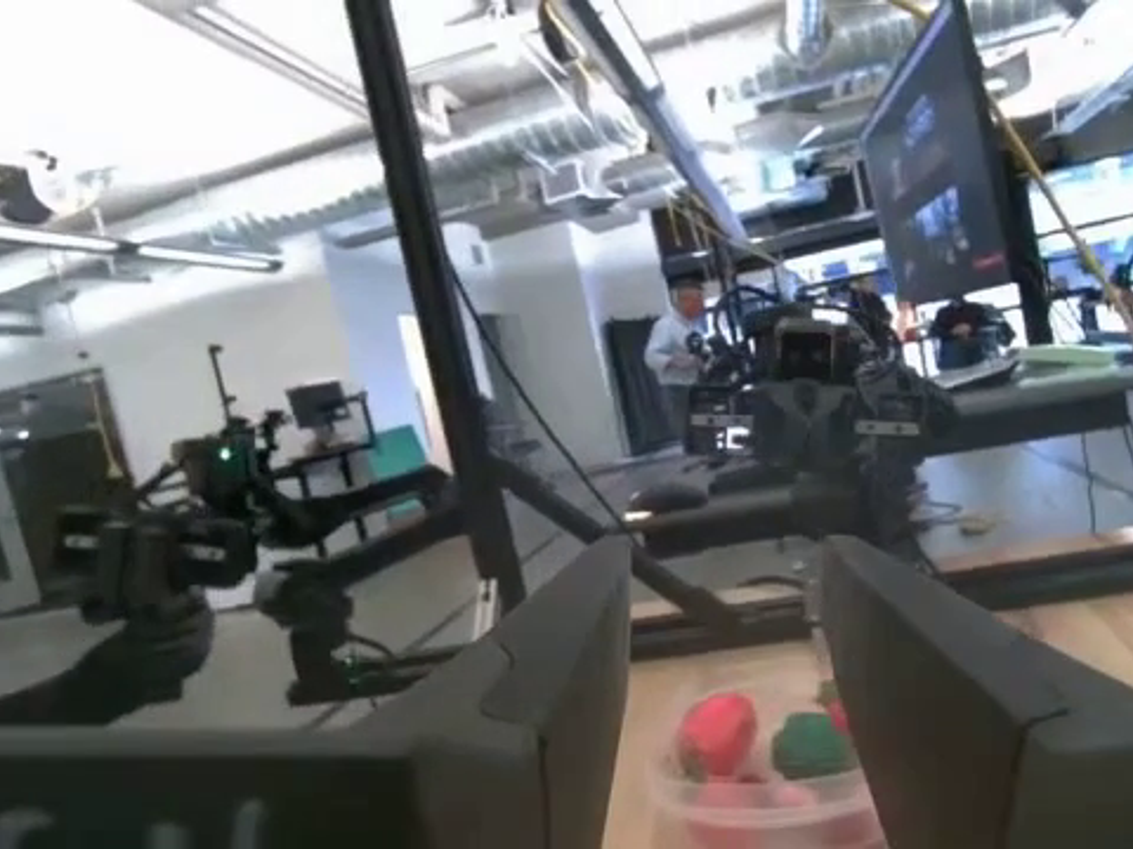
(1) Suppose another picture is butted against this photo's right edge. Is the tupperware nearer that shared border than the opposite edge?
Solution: Yes
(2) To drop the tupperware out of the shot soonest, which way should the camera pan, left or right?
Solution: Left
